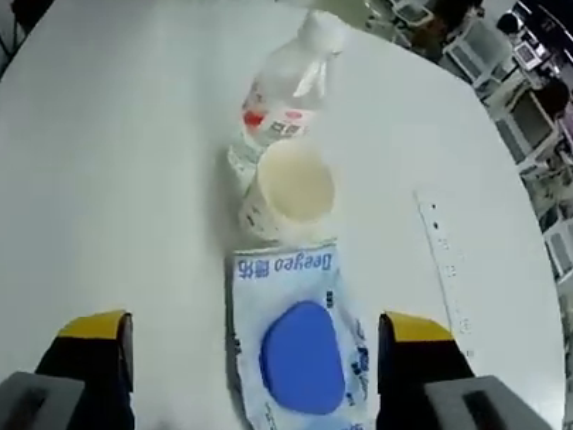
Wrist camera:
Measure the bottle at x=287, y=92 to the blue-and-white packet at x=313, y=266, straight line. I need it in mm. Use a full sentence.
The distance from the bottle at x=287, y=92 to the blue-and-white packet at x=313, y=266 is 156 millimetres.
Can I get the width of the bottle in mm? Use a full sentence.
The span of the bottle from edge to edge is 54 millimetres.
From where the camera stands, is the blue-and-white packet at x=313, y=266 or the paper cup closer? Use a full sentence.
Of the paper cup and the blue-and-white packet at x=313, y=266, the one nearer the lens is the paper cup.
